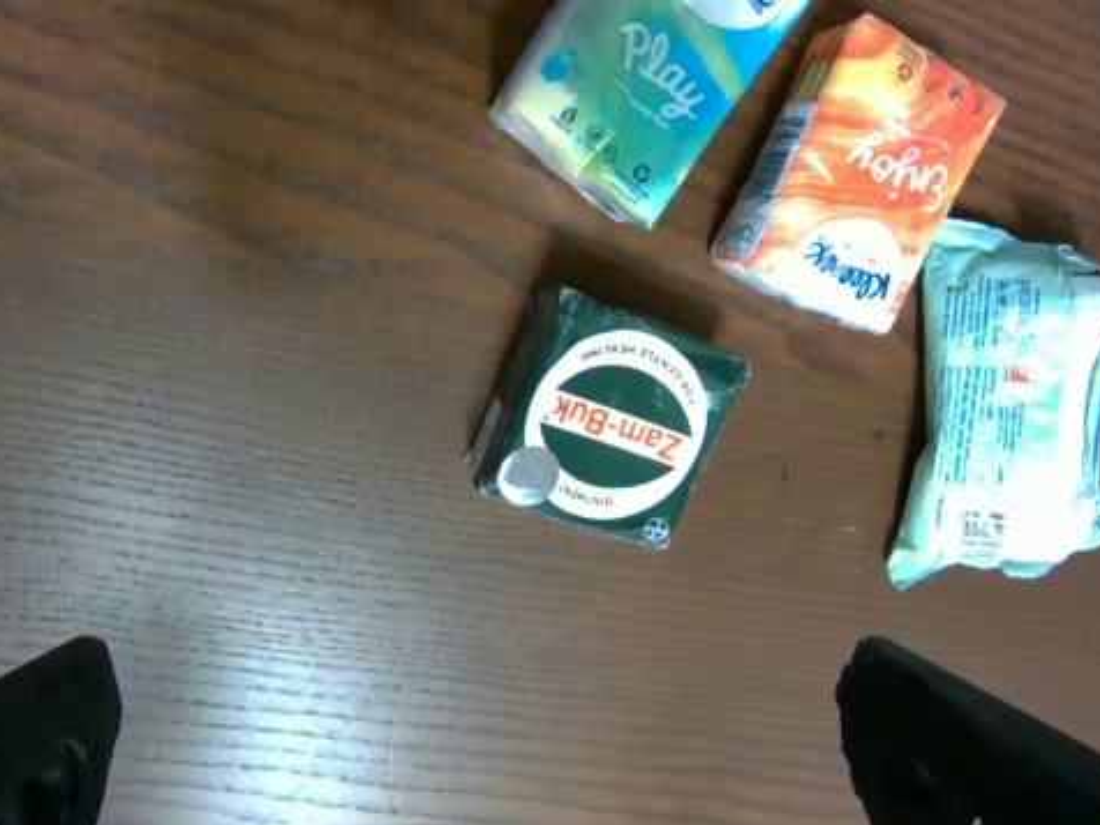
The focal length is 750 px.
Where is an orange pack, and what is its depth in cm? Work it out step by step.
Position in the image: (886, 123)
Edges: (792, 304), (921, 48)
Span in pixels = √((921 − 792)² + (304 − 48)²) = 287 px
Real span ≈ 7.4 cm
Distance = focal length × real span ÷ span in pixels = 750 × 7.4 ÷ 287 = 19.3 cm
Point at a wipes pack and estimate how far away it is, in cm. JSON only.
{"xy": [1034, 315], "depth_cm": 22.7}
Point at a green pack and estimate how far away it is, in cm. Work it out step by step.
Position in the image: (618, 389)
Edges: (566, 521), (646, 319)
Span in pixels = √((646 − 566)² + (521 − 319)²) = 217 px
Real span ≈ 6.1 cm
Distance = focal length × real span ÷ span in pixels = 750 × 6.1 ÷ 217 = 21.1 cm
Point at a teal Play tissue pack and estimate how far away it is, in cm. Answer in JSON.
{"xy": [638, 68], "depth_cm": 18.1}
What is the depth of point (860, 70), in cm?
19.8
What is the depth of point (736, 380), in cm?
21.6
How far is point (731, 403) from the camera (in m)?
0.217
